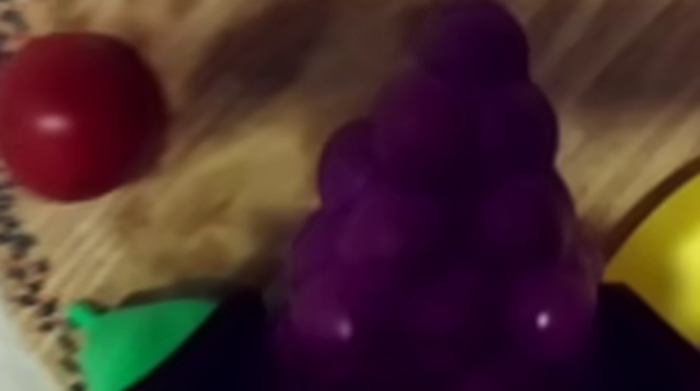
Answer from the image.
<question>Depth reading at the point at <214, 70>?</question>
<answer>About 215 mm from the camera.</answer>
<question>What's the range from the camera to the point at <2, 38>?</question>
<answer>Roughly 222 mm.</answer>
<question>How far into the scene is the point at <240, 57>, counting from the camera?</question>
<answer>Maybe 211 mm.</answer>
<question>How far is the point at <87, 105> from where the picture was taken?</question>
<answer>It's roughly 185 mm from the lens.</answer>
<question>Judge whether the point at <191, 109> lies more than 140 mm away from the camera.</question>
<answer>Yes</answer>
<question>Please compute the straight-line distance between the point at <240, 57> and the point at <2, 38>.</question>
<answer>The distance is about 88 mm.</answer>
<question>how far away is the point at <92, 290> from the camera in this shot</question>
<answer>Depth: 253 mm.</answer>
